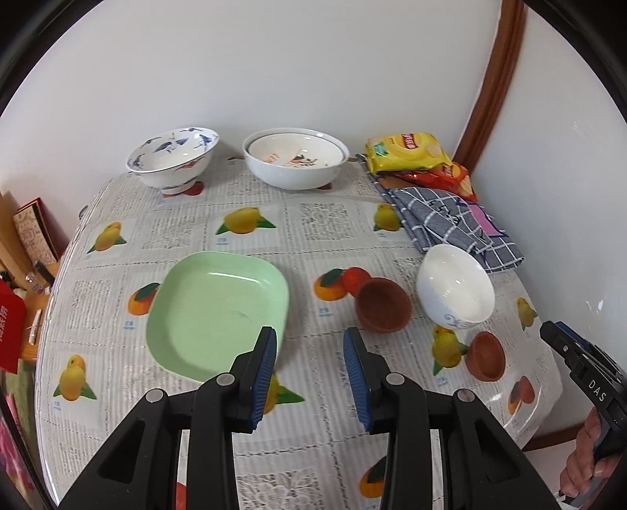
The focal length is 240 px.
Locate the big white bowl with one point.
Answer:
(296, 163)

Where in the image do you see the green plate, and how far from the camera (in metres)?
(215,309), 0.253 metres

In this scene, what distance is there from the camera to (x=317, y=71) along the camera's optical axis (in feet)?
1.222

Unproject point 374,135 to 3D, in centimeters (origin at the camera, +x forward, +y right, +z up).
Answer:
(52.2, 16.4, 34.6)

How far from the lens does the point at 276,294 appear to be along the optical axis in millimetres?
258

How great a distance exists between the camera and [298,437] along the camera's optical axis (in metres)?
0.198

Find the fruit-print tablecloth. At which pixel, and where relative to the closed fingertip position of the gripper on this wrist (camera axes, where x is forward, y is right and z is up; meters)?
(325, 227), offset (0.244, 0.024, 0.106)

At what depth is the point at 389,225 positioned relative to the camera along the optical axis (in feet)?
1.323

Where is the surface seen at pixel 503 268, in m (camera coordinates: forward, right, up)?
(0.369, 0.389, 0.010)

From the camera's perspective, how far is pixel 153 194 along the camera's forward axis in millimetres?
377

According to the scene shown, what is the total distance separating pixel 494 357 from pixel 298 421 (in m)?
0.274

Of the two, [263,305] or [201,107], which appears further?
[201,107]

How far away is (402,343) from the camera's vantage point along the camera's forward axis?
0.273 metres

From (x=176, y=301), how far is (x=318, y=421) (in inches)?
7.96

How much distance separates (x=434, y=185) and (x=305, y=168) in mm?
317

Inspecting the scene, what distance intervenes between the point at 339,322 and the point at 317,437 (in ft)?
0.441

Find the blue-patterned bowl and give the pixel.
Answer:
(172, 161)

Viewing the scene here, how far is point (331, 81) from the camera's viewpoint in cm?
39.4

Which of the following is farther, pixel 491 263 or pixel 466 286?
pixel 491 263

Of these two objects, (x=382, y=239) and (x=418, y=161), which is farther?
(x=418, y=161)

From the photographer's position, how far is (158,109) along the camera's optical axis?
13.52 inches
